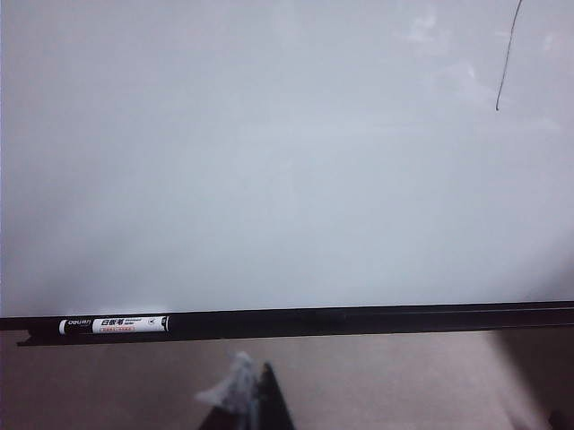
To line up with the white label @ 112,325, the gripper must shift left.
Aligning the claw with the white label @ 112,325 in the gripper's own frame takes 18.1 cm to the left and 22.4 cm down.
